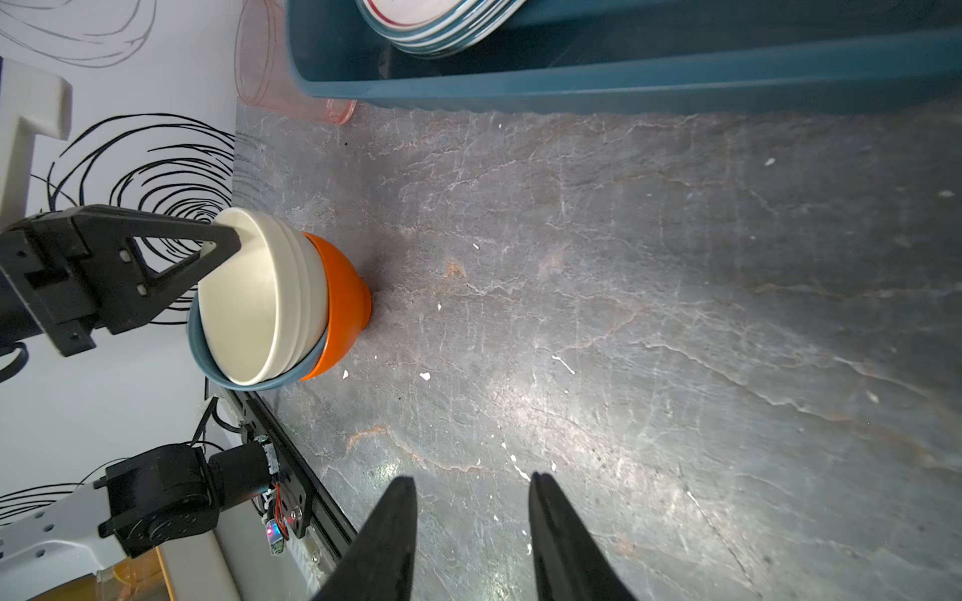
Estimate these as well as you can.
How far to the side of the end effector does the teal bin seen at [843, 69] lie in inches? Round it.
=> About 3in to the right, I think.
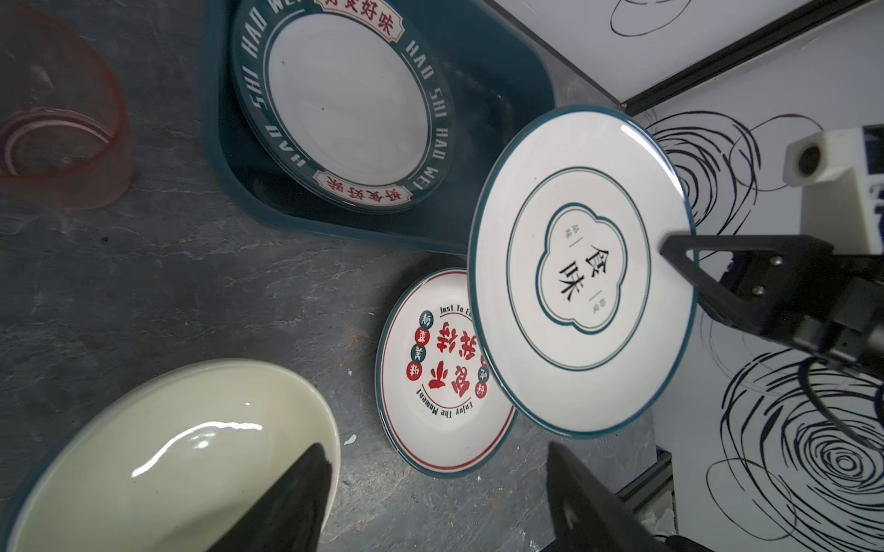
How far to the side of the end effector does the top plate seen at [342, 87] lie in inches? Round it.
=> About 3in to the left, I think.
